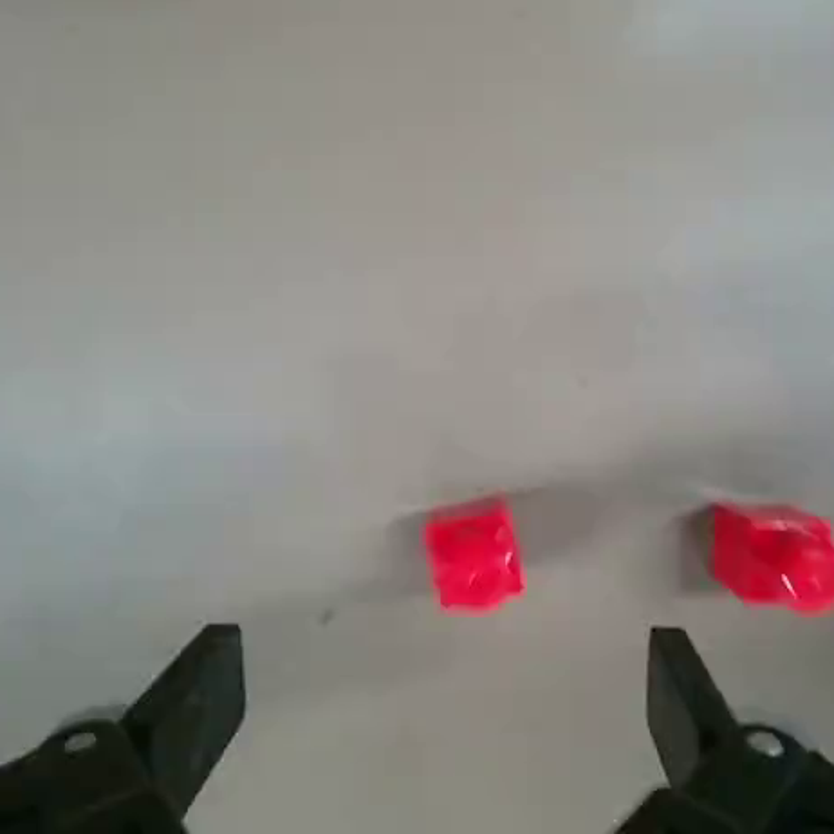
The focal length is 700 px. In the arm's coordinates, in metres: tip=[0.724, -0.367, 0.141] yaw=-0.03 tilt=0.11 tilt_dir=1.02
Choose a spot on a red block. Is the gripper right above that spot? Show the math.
Red block: pixel (473, 549)
Spot straight below the gripper: (454, 532)
Offset right in the picture ≈ 0.007 m
Offset up in the picture ≈ -0.005 m
Picture right, in the arm's axes = (cos(yaw), sin(yaw)) = (cos(-0.03), sin(-0.03)) = (1.000, -0.030)
Picture up, in the arm's axes = (-sin(yaw), cos(yaw)) = (0.030, 1.000)
Move = offset right · picture right + offset up · picture up = 0.007 · (1.000, -0.030) + (-0.005) · (0.030, 1.000) = (0.007, -0.005) m
New position = tip + move = (0.724, -0.367) + (0.007, -0.005) = (0.731, -0.372) m
Distance to move = √(0.007² + (-0.005)²) = 0.009 m
Lined up (within 0.02 m)? 0.009 < 0.02, so yes
